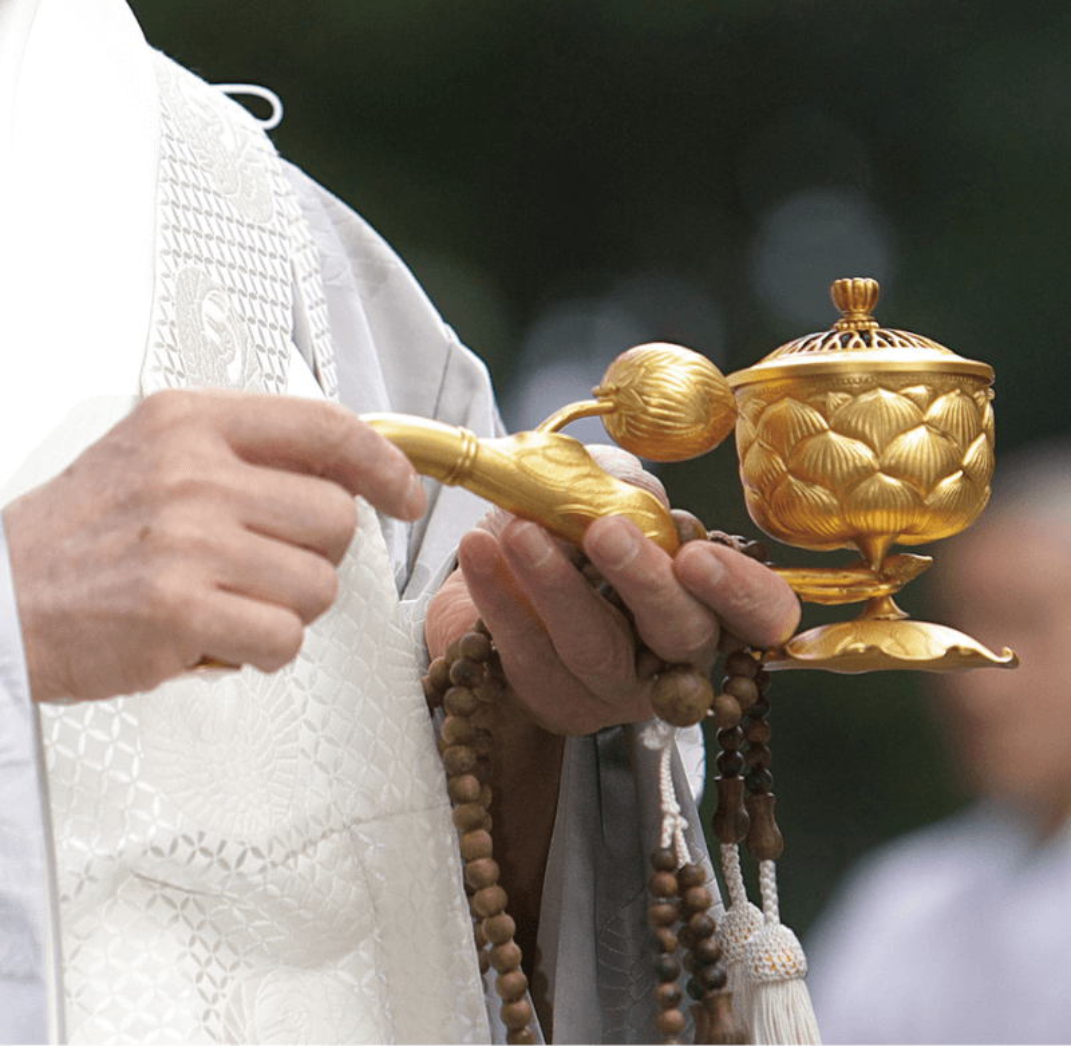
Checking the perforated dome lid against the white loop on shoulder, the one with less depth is the perforated dome lid.
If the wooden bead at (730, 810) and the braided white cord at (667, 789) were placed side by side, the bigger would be the braided white cord.
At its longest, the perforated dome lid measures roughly 8.2 centimeters.
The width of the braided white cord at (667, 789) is 0.6 centimeters.
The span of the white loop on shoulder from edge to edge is 1.3 centimeters.
